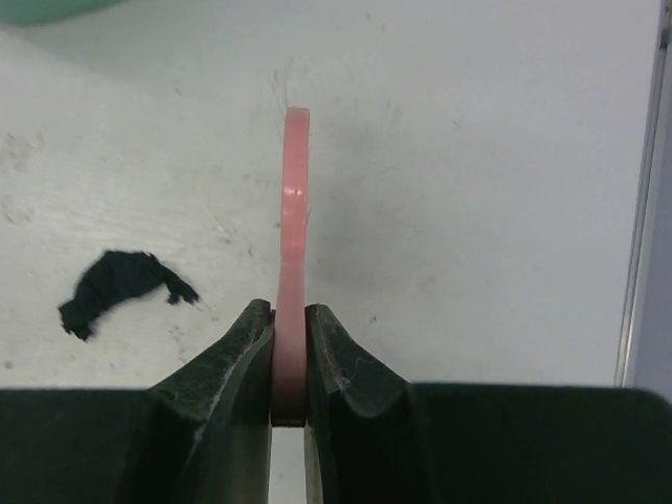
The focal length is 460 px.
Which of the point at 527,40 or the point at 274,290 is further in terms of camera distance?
the point at 527,40

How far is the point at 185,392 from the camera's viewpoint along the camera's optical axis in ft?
0.230

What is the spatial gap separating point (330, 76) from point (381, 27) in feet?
0.213

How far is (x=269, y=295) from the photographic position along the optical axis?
35.2 centimetres

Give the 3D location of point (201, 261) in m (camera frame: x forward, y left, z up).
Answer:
(0.342, 0.104, -0.008)

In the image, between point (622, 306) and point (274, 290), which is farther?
point (622, 306)

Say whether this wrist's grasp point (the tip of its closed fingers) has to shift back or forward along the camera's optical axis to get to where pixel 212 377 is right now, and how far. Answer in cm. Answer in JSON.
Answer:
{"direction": "back", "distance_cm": 7.0}

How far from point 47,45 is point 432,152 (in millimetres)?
317

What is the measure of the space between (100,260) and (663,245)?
49.4 cm

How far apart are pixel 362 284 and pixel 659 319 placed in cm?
28.2

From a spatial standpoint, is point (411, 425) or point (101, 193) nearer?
point (411, 425)

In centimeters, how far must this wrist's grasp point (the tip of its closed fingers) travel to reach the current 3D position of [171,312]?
21.6

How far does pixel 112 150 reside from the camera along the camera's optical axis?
334 millimetres

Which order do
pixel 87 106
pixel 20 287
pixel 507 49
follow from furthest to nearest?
1. pixel 507 49
2. pixel 87 106
3. pixel 20 287

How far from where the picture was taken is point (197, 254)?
0.342 meters

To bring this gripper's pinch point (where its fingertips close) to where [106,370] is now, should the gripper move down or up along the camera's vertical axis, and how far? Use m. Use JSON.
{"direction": "down", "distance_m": 0.069}

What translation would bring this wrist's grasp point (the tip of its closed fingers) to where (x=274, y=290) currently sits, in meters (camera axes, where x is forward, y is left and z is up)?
(0.205, 0.032, -0.012)

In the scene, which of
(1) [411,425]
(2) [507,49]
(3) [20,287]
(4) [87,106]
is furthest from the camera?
(2) [507,49]

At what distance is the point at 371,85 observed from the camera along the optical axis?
1.263ft

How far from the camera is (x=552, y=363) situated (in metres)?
0.399

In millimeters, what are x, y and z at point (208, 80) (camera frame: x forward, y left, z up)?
(355, 102, 137)

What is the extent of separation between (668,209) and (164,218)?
17.92 inches

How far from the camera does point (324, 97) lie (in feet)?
1.231

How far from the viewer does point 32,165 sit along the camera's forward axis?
1.051 feet

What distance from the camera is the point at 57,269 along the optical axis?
31.8 cm

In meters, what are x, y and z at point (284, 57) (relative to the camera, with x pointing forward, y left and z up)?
(0.371, 0.043, 0.160)

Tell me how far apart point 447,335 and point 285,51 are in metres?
0.268
